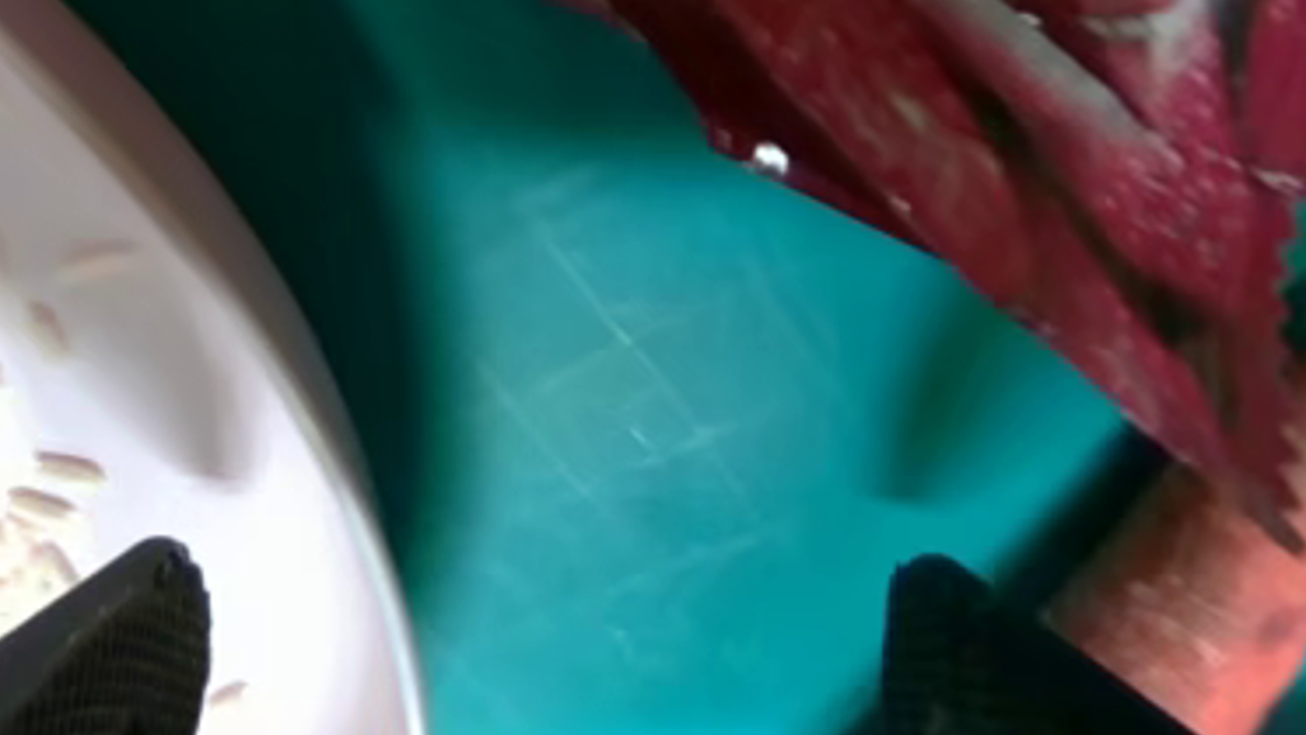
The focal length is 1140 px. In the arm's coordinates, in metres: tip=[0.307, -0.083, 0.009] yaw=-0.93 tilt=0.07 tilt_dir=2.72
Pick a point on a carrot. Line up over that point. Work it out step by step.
Carrot: at (1195, 610)
Going straight down, the gripper lands at: (548, 490)
Offset right in the image ≈ 0.052 m
Offset up in the image ≈ 0.003 m
Image right, in the arm's axes = (cos(yaw), sin(yaw)) = (cos(-0.93), sin(-0.93)) = (0.598, -0.802)
Image up, in the arm's axes = (-sin(yaw), cos(yaw)) = (0.802, 0.598)
Move = offset right × image right + offset up × image up = 0.052 × (0.598, -0.802) + 0.003 × (0.802, 0.598) = (0.034, -0.040) m
Target = tip + move = (0.307, -0.083) + (0.034, -0.040) = (0.341, -0.123) m
Distance to move = √(0.034² + (-0.040)²) = 0.052 m
Lined up before moving (within 0.02 m)? 0.052 ≥ 0.02, so no
